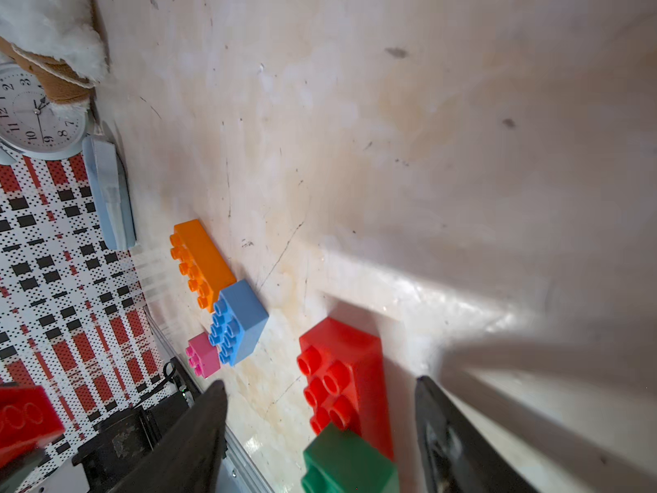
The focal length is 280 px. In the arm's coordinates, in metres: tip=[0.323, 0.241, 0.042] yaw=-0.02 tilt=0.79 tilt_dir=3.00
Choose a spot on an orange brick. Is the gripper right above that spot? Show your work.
Orange brick: at (203, 264)
Where the gripper would land: (350, 369)
Offset right in the picture ≈ -0.142 m
Offset up in the picture ≈ -0.008 m (measured parallel to the ground, though from here the point appears above the landing spot)
Picture right, in the arm's axes = (cos(yaw), sin(yaw)) = (cos(-0.02), sin(-0.02)) = (1.000, -0.020)
Picture up, in the arm's axes = (-sin(yaw), cos(yaw)) = (0.020, 1.000)
Move = offset right * picture right + offset up * picture up = -0.142 * (1.000, -0.020) + (-0.008) * (0.020, 1.000) = (-0.142, -0.005) m
Goal = tip + move = (0.323, 0.241) + (-0.142, -0.005) = (0.181, 0.236) m
Distance to move = sqrt((-0.142)^2 + (-0.005)^2) = 0.142 m
Lined up (within 0.02 m)? 0.142 >= 0.02, so no
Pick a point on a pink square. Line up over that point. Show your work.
Pink square: at (203, 355)
Where the gripper would land: (350, 369)
Offset right in the picture ≈ -0.201 m
Offset up in the picture ≈ -0.132 m (measured parallel to the ground, though from here the point appears above the landing spot)
Picture right, in the arm's axes = (cos(yaw), sin(yaw)) = (cos(-0.02), sin(-0.02)) = (1.000, -0.020)
Picture up, in the arm's axes = (-sin(yaw), cos(yaw)) = (0.020, 1.000)
Move = offset right * picture right + offset up * picture up = -0.201 * (1.000, -0.020) + (-0.132) * (0.020, 1.000) = (-0.204, -0.128) m
Goal = tip + move = (0.323, 0.241) + (-0.204, -0.128) = (0.119, 0.113) m
Distance to move = sqrt((-0.204)^2 + (-0.128)^2) = 0.241 m
Already lined up (within 0.02 m)? 0.241 >= 0.02, so no
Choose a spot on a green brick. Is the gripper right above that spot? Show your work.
Green brick: at (345, 464)
Where the gripper would land: (350, 369)
Offset right in the picture ≈ 0.010 m
Offset up in the picture ≈ -0.027 m
Picture right, in the arm's axes = (cos(yaw), sin(yaw)) = (cos(-0.02), sin(-0.02)) = (1.000, -0.020)
Picture up, in the arm's axes = (-sin(yaw), cos(yaw)) = (0.020, 1.000)
Move = offset right * picture right + offset up * picture up = 0.010 * (1.000, -0.020) + (-0.027) * (0.020, 1.000) = (0.009, -0.027) m
Goal = tip + move = (0.323, 0.241) + (0.009, -0.027) = (0.332, 0.214) m
Distance to move = sqrt(0.009^2 + (-0.027)^2) = 0.028 m
Lined up (within 0.02 m)? 0.028 >= 0.02, so no
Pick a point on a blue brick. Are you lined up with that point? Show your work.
Blue brick: at (239, 312)
Where the gripper would land: (350, 369)
Offset right in the picture ≈ -0.094 m
Offset up in the picture ≈ -0.024 m (measured parallel to the ground, though from here the point appears above the landing spot)
Picture right, in the arm's axes = (cos(yaw), sin(yaw)) = (cos(-0.02), sin(-0.02)) = (1.000, -0.020)
Picture up, in the arm's axes = (-sin(yaw), cos(yaw)) = (0.020, 1.000)
Move = offset right * picture right + offset up * picture up = -0.094 * (1.000, -0.020) + (-0.024) * (0.020, 1.000) = (-0.094, -0.022) m
Goal = tip + move = (0.323, 0.241) + (-0.094, -0.022) = (0.229, 0.219) m
Distance to move = sqrt((-0.094)^2 + (-0.022)^2) = 0.097 m
Lined up (within 0.02 m)? 0.097 >= 0.02, so no
